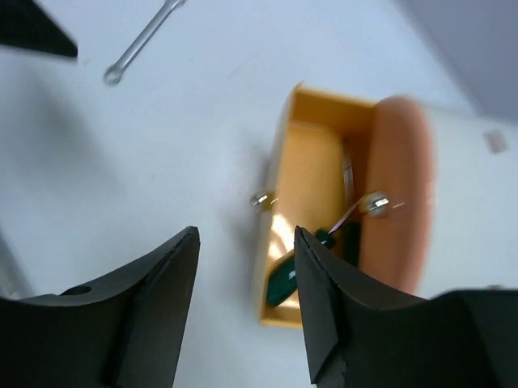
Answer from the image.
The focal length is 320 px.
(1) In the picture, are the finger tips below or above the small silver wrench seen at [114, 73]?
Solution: Below
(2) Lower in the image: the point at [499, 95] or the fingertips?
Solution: The fingertips
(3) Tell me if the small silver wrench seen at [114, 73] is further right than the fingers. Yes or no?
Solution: No
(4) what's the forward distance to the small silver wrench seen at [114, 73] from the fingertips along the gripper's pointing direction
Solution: About 34.8 cm
